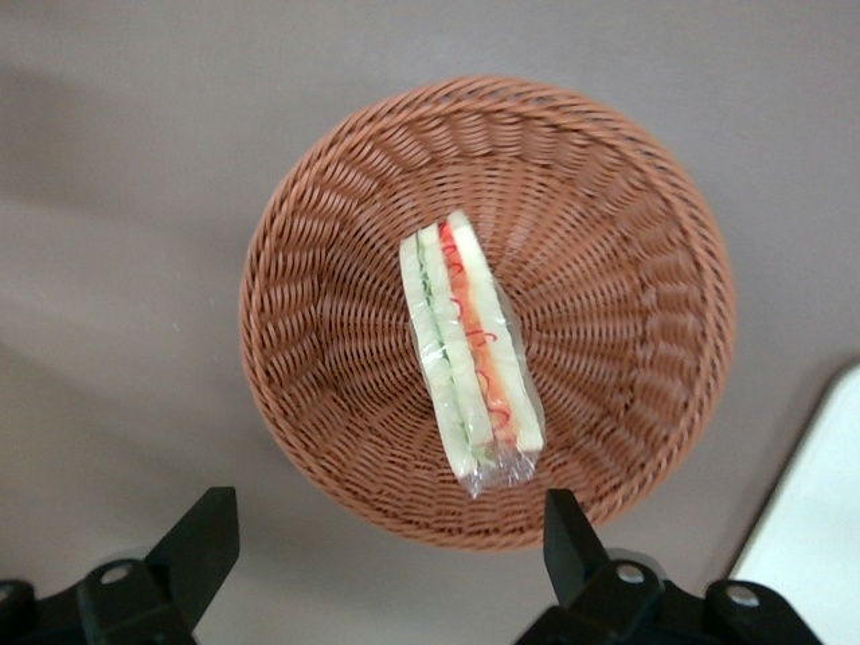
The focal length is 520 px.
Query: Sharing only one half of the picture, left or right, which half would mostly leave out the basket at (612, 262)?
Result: left
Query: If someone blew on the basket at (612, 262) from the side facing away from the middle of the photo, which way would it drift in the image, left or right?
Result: left
